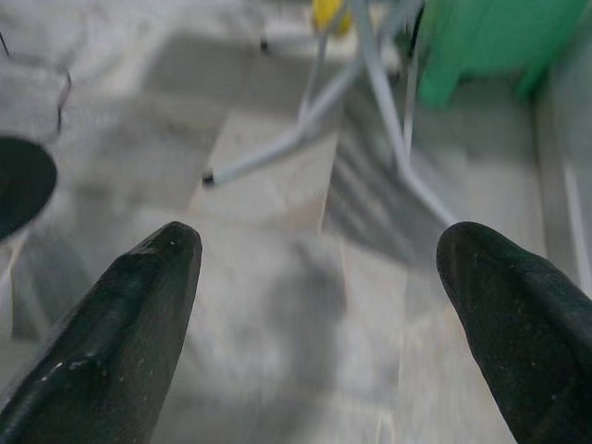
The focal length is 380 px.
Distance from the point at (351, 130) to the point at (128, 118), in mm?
550

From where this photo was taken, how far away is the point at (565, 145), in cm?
82.0

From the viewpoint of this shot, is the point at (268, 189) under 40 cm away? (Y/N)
N

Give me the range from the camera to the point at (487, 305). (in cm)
7.7

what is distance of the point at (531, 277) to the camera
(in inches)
2.7

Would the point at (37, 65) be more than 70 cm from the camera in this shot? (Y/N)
Y

